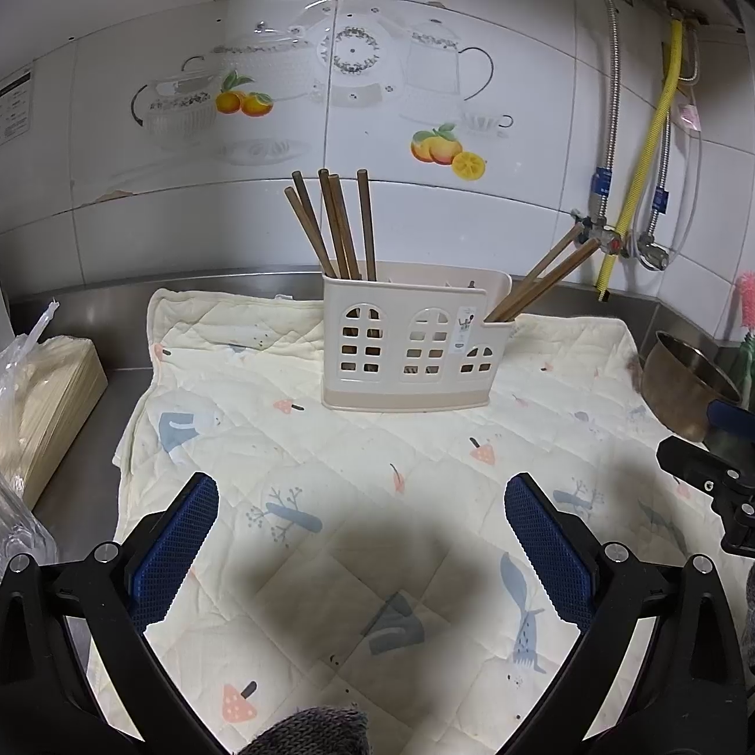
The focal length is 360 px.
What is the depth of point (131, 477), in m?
0.255
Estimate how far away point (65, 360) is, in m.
0.314
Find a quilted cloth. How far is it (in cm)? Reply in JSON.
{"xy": [362, 572], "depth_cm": 22.6}
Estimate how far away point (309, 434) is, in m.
0.340
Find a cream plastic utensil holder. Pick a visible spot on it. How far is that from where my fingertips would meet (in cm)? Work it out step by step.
Where the fingertips would meet: pixel (360, 468), depth ~ 13.1 cm
Cream plastic utensil holder: pixel (410, 342), depth ~ 33.2 cm
Ahead = object depth - fingertip depth = 33.2 - 13.1 = 20.1 cm
Right of the fingertips ~ 4.7 cm
Down from the fingertips ~ -6.5 cm
Straight-line distance = sqrt(ahead**2 + right**2 + down**2) = sqrt(20.1**2 + 4.7**2 + (-6.5)**2) = 21.6 cm
